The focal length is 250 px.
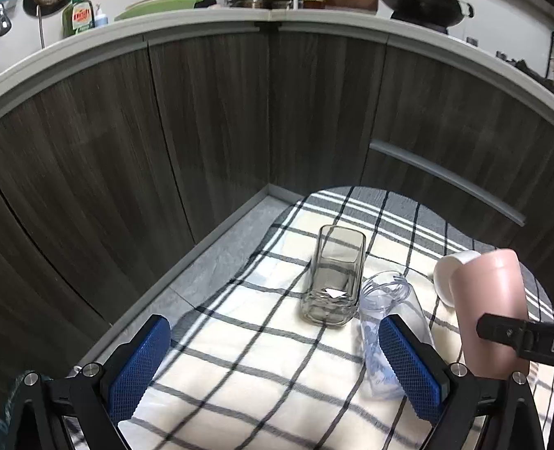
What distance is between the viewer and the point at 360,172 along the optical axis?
82.6 centimetres

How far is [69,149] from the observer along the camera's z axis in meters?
0.355

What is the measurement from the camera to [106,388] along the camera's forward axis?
0.051 metres

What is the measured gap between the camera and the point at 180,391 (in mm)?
197

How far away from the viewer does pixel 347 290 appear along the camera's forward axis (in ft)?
0.741

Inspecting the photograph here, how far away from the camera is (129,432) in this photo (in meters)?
0.145

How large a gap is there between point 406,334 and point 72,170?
0.571 m

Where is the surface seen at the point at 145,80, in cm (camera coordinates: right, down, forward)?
(-28.5, -32.6, 43.4)

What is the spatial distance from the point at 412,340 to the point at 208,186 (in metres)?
0.775

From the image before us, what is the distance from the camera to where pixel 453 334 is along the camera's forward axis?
0.242m

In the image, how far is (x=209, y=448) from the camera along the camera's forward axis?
15.9 cm

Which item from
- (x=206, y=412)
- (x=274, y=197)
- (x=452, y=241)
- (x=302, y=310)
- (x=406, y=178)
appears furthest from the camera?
(x=274, y=197)

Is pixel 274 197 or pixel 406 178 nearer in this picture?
pixel 406 178

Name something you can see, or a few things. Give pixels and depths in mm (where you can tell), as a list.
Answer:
- clear plastic bottle (374, 336)
- square glass (335, 283)
- cloth (257, 398): 201 mm

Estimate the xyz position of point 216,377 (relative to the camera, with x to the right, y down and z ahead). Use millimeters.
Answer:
(-61, 151, 214)

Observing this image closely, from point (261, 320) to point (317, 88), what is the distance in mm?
727

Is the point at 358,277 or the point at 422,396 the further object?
the point at 358,277

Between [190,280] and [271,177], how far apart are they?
54.9cm
